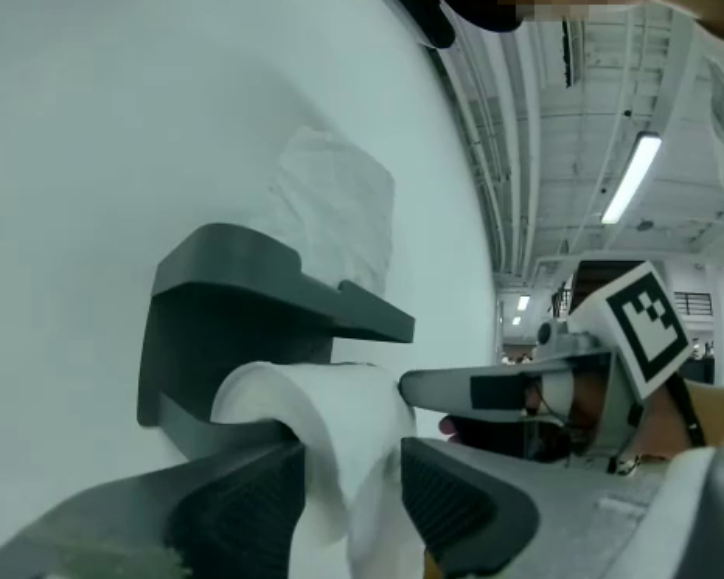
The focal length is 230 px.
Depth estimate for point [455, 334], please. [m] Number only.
0.846

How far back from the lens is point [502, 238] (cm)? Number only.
246.4

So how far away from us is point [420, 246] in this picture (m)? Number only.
0.513

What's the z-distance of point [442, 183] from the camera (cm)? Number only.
76.5

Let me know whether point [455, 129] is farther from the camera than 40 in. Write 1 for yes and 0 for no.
1

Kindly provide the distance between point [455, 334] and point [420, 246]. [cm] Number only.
48.1

